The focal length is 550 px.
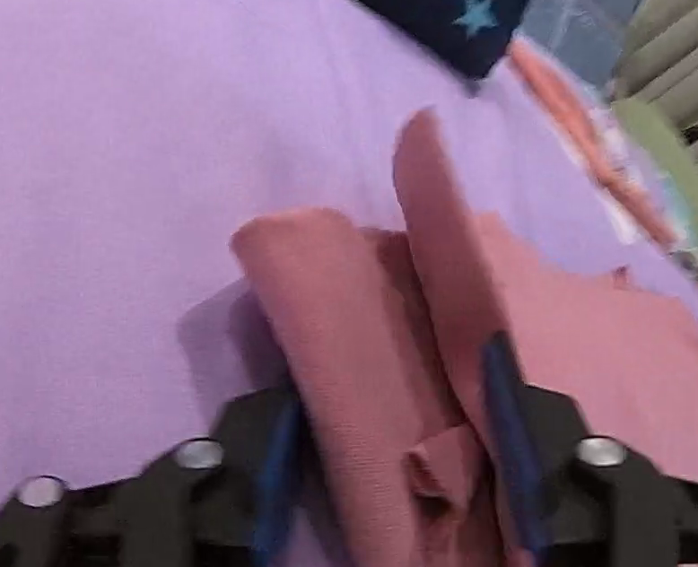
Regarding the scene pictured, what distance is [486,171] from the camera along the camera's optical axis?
0.930 feet

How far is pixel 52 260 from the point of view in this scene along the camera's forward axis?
10.5 centimetres

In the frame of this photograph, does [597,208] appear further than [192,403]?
Yes

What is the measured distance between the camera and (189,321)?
12.1cm

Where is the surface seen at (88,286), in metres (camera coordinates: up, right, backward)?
(-0.002, -0.055, -0.108)

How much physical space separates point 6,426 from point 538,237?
27.2 cm

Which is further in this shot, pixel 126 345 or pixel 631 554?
pixel 126 345

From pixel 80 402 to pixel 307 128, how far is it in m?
0.13

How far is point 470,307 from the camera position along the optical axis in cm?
12.3

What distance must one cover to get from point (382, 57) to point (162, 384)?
22.1 cm

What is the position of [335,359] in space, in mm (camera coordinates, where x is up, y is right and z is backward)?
(-16, -3, -114)

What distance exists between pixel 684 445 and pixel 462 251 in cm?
24.0

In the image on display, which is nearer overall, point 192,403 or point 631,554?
point 631,554

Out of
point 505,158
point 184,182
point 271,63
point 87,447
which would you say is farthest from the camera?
point 505,158

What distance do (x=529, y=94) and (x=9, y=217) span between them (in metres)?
0.53

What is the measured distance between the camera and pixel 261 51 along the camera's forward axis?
0.20m

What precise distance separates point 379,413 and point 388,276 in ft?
0.12

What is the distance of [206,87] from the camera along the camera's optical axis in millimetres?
166

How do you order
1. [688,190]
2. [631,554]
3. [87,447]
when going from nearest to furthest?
[631,554] → [87,447] → [688,190]

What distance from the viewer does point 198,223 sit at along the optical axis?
138 mm

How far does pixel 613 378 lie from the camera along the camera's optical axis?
0.25m

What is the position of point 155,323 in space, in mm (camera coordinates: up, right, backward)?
(-9, -42, -115)

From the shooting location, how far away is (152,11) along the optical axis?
165mm
